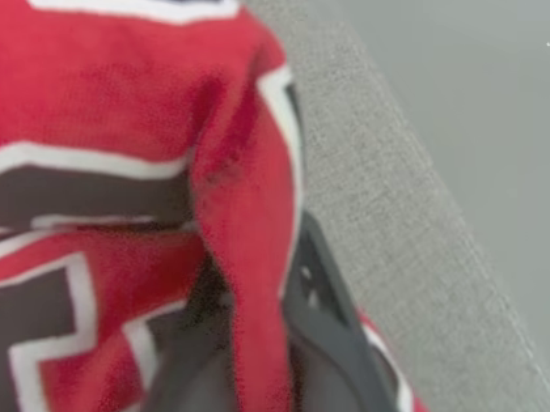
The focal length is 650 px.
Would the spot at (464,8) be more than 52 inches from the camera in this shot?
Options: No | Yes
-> No
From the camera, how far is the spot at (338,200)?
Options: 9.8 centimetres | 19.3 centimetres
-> 19.3 centimetres
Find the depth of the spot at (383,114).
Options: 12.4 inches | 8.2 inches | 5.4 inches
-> 8.2 inches
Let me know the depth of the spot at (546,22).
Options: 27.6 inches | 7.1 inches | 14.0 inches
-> 27.6 inches
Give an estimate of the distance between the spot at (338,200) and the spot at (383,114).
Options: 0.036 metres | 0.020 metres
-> 0.036 metres
